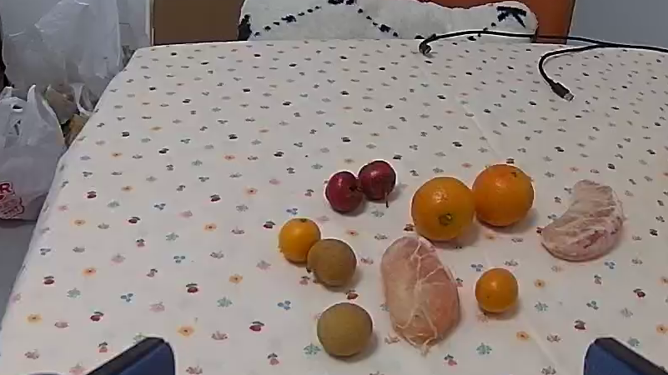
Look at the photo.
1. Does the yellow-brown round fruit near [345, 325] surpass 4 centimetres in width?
no
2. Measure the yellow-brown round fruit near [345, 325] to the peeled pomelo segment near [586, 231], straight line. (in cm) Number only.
17.1
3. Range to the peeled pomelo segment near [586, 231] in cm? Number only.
37.7
